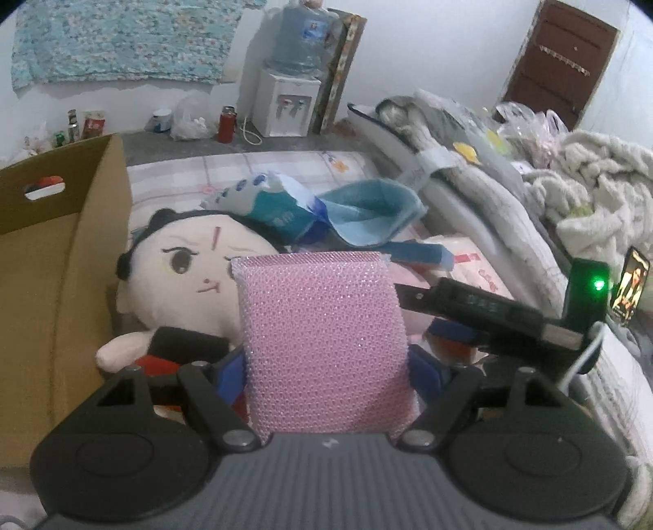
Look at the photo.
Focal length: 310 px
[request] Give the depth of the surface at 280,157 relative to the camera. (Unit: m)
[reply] 0.513 metres
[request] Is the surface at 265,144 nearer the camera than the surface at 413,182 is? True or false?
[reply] false
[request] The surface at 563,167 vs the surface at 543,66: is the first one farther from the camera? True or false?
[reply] false
